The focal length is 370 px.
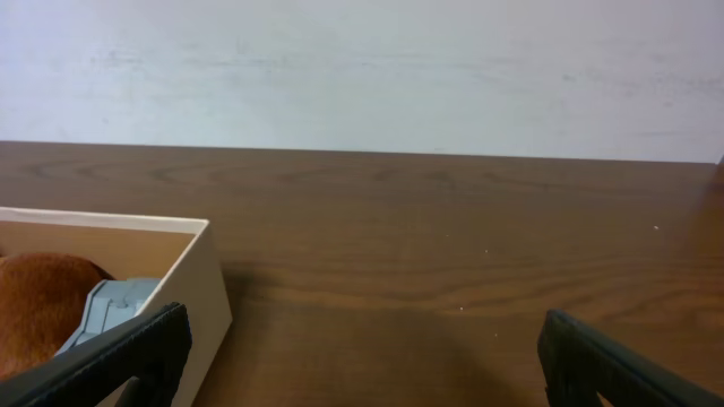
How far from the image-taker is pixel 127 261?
0.275 meters

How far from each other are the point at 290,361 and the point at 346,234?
0.168 meters

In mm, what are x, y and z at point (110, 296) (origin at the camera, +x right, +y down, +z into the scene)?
(-153, 59, 225)

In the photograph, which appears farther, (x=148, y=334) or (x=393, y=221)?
(x=393, y=221)

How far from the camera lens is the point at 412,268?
370 mm

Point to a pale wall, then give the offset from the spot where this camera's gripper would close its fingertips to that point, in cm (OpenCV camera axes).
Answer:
[362, 68], offset (0.6, -23.1, 44.4)

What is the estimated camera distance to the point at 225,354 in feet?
0.925

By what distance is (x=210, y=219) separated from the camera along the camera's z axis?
0.439m

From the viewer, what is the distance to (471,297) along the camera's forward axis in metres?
0.336

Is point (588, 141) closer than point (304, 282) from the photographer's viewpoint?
No

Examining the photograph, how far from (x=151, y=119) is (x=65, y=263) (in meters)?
0.420

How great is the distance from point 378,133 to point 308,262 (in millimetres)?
288

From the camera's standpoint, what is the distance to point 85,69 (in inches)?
22.44

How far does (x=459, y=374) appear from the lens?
0.270 metres

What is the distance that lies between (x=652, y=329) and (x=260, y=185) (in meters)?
0.454

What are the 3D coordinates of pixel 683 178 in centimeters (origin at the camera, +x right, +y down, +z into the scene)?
(49.1, -3.6, 54.9)

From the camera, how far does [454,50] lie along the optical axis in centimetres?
51.7

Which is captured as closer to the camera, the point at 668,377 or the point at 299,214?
the point at 668,377
